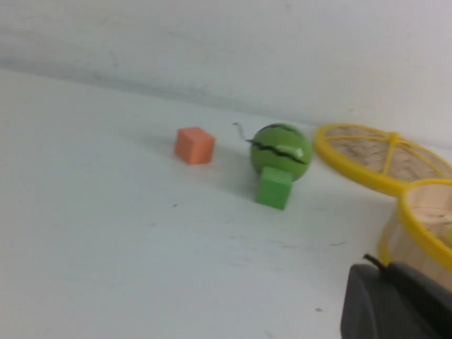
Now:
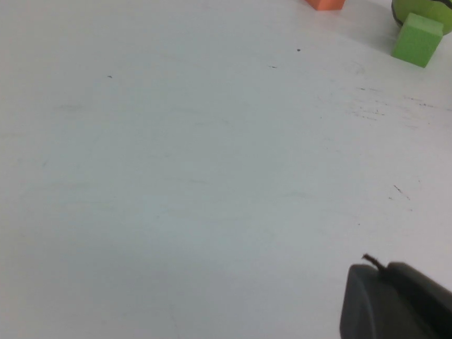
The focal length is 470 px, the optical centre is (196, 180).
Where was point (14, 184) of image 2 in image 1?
out of view
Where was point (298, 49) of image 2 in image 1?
[175, 204]
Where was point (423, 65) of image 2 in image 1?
[281, 208]
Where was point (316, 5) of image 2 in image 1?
[189, 160]
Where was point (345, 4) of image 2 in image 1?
[213, 157]
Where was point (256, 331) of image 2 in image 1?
out of view
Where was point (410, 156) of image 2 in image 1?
[275, 299]
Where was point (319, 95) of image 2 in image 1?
[194, 248]
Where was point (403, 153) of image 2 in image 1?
[268, 297]
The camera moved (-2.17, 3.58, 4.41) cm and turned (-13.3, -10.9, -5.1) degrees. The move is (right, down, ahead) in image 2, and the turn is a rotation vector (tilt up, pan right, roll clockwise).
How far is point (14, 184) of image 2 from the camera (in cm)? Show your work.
Same point in image 1: out of view, so can't triangulate
Estimated depth ≈ 26.9 cm
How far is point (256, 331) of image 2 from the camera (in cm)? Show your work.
Same point in image 1: out of view, so can't triangulate
Estimated depth ≈ 22.8 cm
